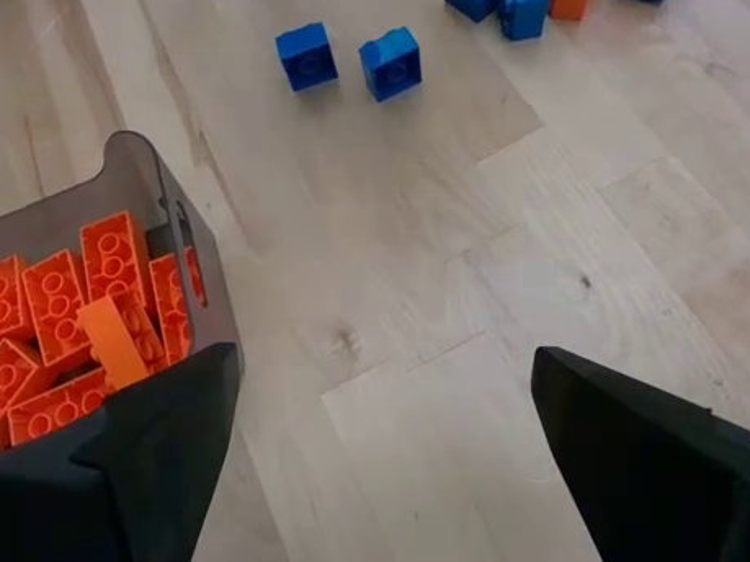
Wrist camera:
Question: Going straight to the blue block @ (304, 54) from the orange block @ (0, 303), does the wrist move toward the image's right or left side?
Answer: right

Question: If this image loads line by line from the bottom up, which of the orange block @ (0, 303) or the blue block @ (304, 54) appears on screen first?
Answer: the orange block

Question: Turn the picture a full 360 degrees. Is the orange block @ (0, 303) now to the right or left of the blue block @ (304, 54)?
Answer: left

